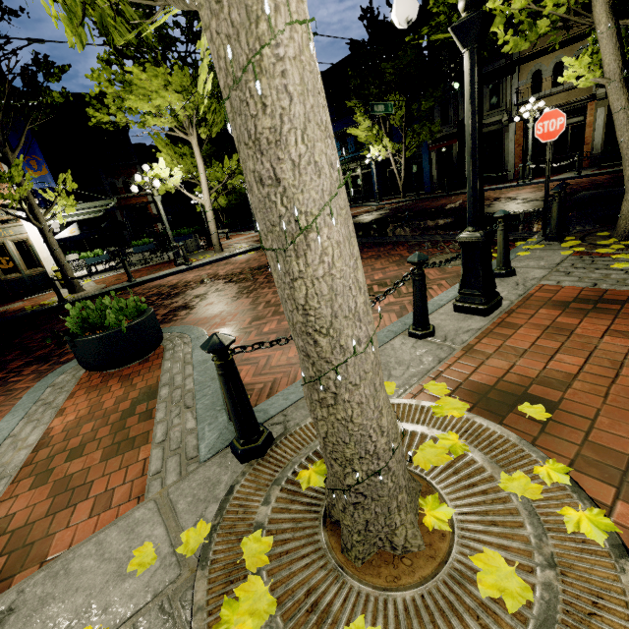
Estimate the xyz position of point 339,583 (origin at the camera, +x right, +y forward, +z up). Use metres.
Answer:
(0.11, 1.33, -1.14)

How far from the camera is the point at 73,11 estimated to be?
1.87 metres

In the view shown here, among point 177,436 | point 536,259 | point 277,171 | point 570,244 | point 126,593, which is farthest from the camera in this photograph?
point 570,244

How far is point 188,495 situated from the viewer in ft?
6.31

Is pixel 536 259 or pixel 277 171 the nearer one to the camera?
pixel 277 171

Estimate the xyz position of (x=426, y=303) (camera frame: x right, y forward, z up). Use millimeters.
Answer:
(1088, 3068, 110)

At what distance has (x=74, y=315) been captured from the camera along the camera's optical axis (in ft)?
12.5

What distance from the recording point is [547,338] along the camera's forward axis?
2762mm

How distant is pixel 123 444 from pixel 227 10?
9.44ft

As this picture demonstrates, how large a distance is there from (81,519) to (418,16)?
24674 mm

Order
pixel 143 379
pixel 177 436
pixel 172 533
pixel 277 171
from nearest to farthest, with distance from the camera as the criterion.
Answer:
1. pixel 277 171
2. pixel 172 533
3. pixel 177 436
4. pixel 143 379

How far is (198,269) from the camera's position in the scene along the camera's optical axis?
11.4 metres

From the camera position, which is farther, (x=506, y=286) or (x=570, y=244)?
(x=570, y=244)

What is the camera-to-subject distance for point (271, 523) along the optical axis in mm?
1638

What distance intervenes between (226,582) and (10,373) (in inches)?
227

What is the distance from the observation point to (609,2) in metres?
3.97

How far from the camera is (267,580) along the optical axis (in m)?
1.39

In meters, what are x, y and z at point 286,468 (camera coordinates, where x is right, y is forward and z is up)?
(-0.17, 1.96, -0.96)

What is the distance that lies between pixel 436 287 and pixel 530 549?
3.91m

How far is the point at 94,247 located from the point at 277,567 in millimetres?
33830

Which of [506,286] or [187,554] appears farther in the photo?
[506,286]

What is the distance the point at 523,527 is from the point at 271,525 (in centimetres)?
118

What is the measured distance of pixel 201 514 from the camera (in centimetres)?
178
